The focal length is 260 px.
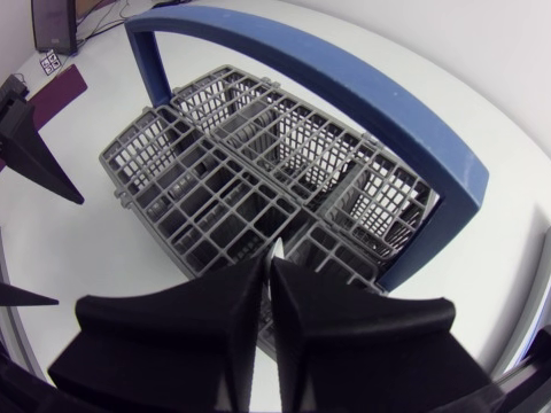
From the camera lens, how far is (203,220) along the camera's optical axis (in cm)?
14.8

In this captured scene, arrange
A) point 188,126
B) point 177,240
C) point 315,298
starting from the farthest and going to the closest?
1. point 188,126
2. point 177,240
3. point 315,298

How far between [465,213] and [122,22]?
3.351ft

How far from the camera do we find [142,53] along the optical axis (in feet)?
0.47

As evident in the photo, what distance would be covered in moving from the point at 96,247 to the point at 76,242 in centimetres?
4.0

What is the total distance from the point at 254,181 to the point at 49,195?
1.226ft

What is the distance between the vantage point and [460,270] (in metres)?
0.24

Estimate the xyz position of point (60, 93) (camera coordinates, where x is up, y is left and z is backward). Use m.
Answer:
(0.272, 0.532, -0.435)

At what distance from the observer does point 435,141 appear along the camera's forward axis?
0.06m

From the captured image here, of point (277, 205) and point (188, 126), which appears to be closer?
point (277, 205)

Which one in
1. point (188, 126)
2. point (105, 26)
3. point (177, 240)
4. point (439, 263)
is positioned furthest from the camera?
point (105, 26)

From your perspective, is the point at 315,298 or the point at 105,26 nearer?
the point at 315,298

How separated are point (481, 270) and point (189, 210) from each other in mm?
328

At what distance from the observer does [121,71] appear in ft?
1.46

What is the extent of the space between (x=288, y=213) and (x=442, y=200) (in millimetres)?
95

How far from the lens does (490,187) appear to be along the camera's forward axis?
292 mm

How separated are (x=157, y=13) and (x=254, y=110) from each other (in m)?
0.11

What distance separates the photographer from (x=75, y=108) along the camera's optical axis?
398 millimetres

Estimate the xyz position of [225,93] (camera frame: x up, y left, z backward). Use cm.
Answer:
(9.8, 4.3, -20.9)

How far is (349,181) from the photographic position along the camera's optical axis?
0.16m

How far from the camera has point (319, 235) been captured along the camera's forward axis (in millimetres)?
147

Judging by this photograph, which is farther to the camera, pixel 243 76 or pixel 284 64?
pixel 243 76

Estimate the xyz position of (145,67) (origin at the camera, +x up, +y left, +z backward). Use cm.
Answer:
(10.3, 9.7, -15.7)
